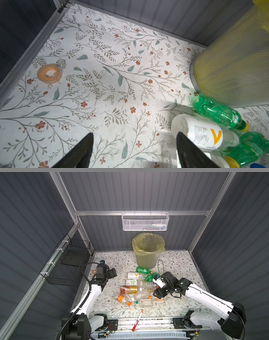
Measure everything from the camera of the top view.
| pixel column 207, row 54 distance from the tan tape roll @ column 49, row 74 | 47.4 centimetres |
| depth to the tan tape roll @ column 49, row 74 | 24.5 centimetres |
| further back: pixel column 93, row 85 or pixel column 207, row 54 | pixel column 207, row 54 |
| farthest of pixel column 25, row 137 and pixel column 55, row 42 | pixel column 55, row 42 |
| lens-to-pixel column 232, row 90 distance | 25.5 centimetres |
